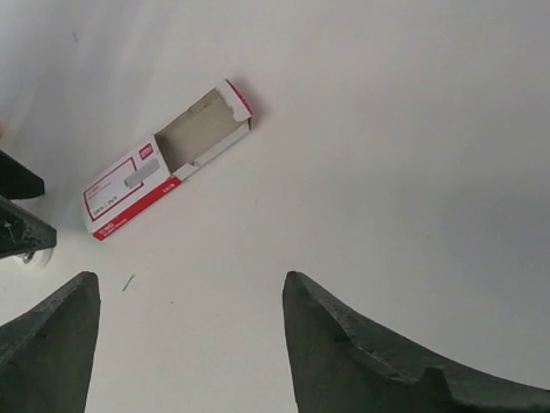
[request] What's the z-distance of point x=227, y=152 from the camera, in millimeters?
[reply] 305 mm.
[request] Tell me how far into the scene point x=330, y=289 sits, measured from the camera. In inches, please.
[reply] 10.0 in.
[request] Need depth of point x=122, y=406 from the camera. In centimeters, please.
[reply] 27.1 cm.
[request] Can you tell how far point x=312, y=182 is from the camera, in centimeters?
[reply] 27.9 cm.
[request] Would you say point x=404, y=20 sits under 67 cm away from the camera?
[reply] Yes.
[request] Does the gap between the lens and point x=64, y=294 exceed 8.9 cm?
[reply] Yes.
